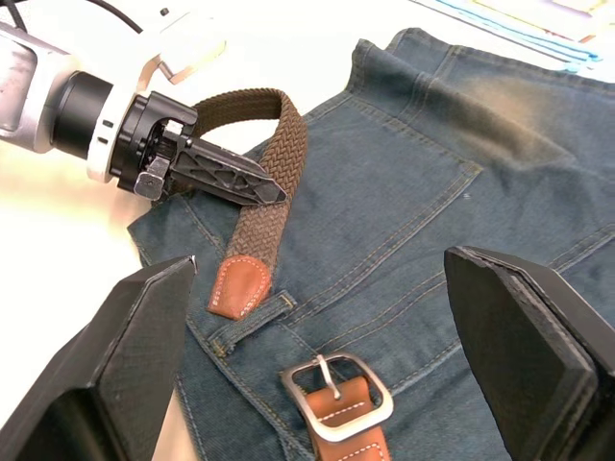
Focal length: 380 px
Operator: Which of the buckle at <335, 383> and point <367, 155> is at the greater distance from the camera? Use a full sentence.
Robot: Depth comparison of the buckle at <335, 383> and point <367, 155>: the farther is point <367, 155>.
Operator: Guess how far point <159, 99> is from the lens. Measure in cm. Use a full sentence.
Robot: Point <159, 99> sits 21.9 centimetres from the camera.
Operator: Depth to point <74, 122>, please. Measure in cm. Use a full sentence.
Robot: The distance between the lens and point <74, 122> is 21.0 centimetres.
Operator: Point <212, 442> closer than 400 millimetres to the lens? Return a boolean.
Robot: True
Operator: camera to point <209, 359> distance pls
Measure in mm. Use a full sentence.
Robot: Along the camera's viewing axis, point <209, 359> is 214 millimetres out.
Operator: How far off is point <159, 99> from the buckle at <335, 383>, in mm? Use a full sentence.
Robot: The estimated distance from point <159, 99> to the buckle at <335, 383> is 187 millimetres.
